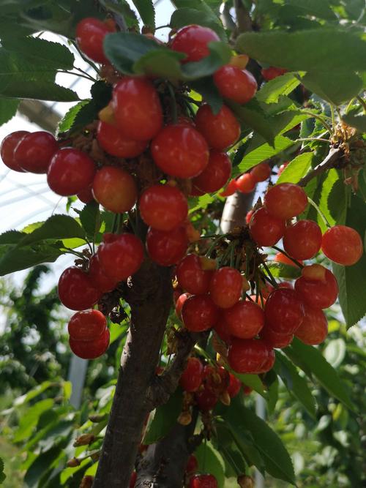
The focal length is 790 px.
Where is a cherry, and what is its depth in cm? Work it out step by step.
Position in the image: (137, 108)
Opposite edges: (128, 77), (145, 140)
Size in pixels = sqrt((145 - 128)^2 + (140 - 77)^2) = 65 px
True size ≈ 2.4 cm
Distance from the camera = focal length * true size / size in pixels = 790 * 2.4 / 65 = 29.2 cm
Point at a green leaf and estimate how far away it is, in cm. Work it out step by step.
Position in the image: (319, 369)
Opposite edges: (292, 342), (353, 407)
Size in pixels = sqrt((353 - 292)^2 + (407 - 342)^2) = 89 px
True size ≈ 5.1 cm
Distance from the camera = focal length * true size / size in pixels = 790 * 5.1 / 89 = 45.3 cm
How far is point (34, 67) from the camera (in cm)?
37.2
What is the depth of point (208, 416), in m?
0.48
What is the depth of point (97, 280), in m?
0.35
